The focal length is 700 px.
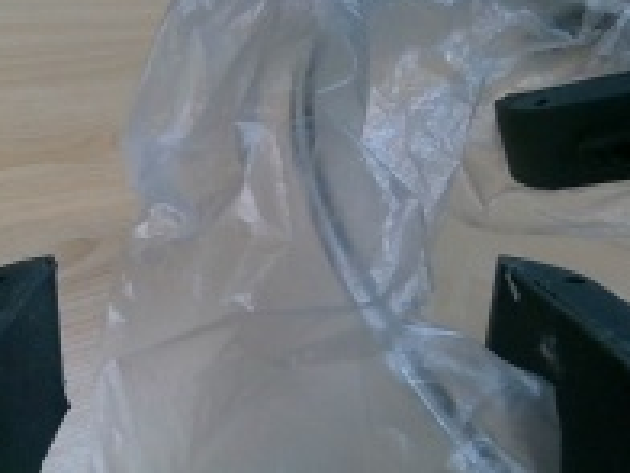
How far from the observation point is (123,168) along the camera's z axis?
1.030ft

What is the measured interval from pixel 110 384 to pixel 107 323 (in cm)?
2.7

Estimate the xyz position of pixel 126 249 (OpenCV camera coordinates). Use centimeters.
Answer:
(-7.8, 0.5, 28.0)

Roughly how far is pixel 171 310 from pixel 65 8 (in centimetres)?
22.4

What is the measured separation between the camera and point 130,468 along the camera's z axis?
0.22m

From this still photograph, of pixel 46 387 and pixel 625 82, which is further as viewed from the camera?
pixel 625 82

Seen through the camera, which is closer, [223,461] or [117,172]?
[223,461]

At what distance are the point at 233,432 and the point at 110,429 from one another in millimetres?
43

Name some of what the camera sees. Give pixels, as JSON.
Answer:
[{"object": "bag", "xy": [249, 365]}]

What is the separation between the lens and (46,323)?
9.4cm

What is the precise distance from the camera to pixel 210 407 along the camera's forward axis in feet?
0.80

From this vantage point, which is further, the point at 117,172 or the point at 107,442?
the point at 117,172

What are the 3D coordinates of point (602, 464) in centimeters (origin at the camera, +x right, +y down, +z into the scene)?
(3.2, 2.6, 8.3)

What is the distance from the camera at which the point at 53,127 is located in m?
0.32

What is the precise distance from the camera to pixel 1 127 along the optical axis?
30.4 centimetres

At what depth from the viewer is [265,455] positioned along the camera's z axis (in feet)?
0.78

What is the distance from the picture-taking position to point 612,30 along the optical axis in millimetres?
218
